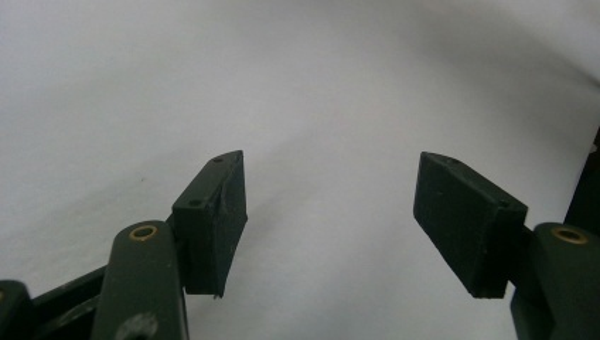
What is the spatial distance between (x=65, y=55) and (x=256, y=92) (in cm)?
9.2

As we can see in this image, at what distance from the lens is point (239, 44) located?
0.180 metres

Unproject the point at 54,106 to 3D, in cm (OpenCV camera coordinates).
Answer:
(-10.9, -2.8, 13.5)

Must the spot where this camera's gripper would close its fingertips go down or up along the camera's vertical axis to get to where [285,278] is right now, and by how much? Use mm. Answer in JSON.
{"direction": "down", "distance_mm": 46}

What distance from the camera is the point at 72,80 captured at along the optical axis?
142 mm

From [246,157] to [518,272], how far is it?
118 millimetres

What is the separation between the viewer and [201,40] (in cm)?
17.4

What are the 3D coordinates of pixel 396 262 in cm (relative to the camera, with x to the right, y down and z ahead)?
(5.0, 4.8, 15.8)

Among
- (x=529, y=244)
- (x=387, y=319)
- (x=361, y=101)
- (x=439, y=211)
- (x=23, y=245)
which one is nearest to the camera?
(x=529, y=244)

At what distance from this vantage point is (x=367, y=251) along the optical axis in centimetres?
15.5

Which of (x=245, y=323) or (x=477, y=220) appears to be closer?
(x=477, y=220)

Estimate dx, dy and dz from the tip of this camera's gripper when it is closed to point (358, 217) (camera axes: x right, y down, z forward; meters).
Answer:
(0.021, 0.023, 0.049)

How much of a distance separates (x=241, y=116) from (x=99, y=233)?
8.3 centimetres

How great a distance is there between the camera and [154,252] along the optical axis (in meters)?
0.061

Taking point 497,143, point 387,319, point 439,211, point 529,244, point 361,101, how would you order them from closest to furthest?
point 529,244 → point 439,211 → point 387,319 → point 361,101 → point 497,143

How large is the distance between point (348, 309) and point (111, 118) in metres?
0.141

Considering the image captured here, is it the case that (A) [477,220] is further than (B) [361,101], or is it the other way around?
(B) [361,101]

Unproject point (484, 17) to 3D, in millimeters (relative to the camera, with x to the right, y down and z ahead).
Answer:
(172, -142, 283)

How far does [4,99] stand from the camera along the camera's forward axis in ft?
0.426

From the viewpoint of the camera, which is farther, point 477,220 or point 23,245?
point 23,245

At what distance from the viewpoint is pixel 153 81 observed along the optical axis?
0.507 ft

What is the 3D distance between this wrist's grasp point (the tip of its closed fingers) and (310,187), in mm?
48

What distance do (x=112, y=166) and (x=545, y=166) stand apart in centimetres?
28.1

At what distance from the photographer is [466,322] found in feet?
0.515

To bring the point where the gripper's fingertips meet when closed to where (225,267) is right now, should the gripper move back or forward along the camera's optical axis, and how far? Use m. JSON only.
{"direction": "back", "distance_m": 0.033}

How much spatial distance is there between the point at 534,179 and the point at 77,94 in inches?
11.17

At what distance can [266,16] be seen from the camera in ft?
0.644
